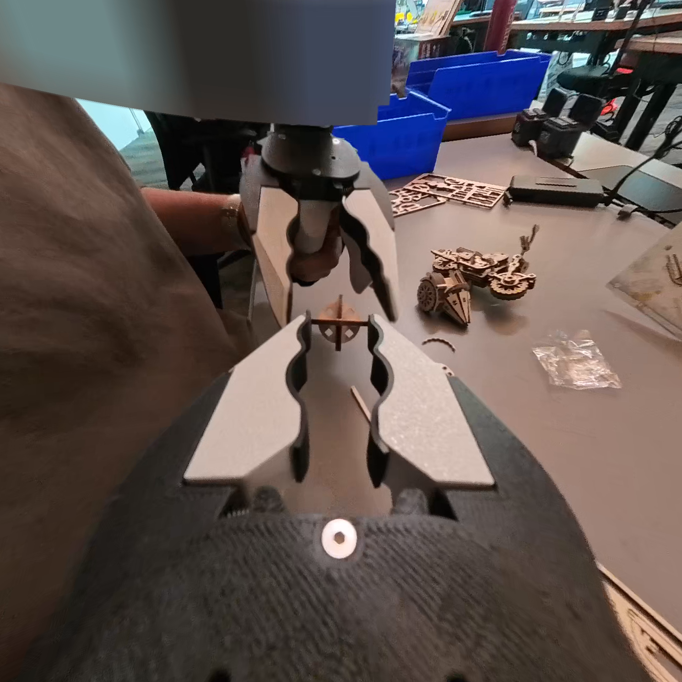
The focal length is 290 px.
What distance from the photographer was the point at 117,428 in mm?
155

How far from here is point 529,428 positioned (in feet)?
0.77

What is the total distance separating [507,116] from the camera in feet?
2.36

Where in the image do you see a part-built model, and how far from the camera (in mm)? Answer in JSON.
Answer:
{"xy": [480, 276], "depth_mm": 321}

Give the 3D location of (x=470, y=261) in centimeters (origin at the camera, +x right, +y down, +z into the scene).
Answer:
(14.9, -9.1, 32.9)

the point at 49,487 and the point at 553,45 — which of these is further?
the point at 553,45

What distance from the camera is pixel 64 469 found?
126mm

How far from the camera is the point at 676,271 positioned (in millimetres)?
269

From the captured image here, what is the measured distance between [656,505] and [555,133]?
68.1 cm

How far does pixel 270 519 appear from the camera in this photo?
0.05 metres

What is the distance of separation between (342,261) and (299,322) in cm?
31.3

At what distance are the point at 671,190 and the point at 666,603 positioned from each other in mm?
610

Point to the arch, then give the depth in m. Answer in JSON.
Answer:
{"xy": [439, 340], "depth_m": 0.301}

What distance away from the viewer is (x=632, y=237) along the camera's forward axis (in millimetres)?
394

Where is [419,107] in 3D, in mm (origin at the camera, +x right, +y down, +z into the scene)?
(172, -509, 625)

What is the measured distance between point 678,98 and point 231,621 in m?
3.90

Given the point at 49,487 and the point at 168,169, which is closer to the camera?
the point at 49,487

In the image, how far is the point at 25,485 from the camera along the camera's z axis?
11.2 cm

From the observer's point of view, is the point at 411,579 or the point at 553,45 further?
the point at 553,45
